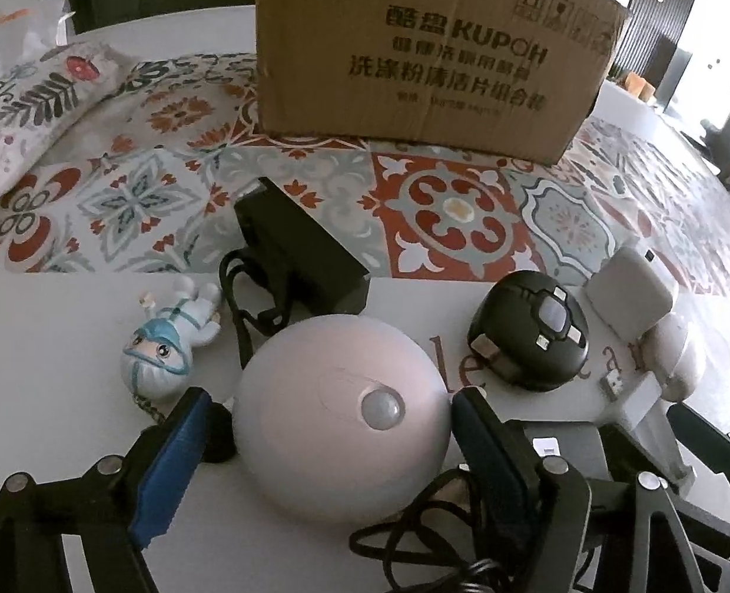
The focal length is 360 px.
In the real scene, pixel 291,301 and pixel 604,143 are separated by 0.408 m, point to point.
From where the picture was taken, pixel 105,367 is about 0.117 m away.
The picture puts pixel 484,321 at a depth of 0.136 m.
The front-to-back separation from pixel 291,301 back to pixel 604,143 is 0.196 m.
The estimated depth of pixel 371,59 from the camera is 0.169 m.
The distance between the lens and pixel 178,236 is 0.158 m.
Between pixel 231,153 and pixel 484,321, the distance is 0.172 m.
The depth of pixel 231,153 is 0.199 m.
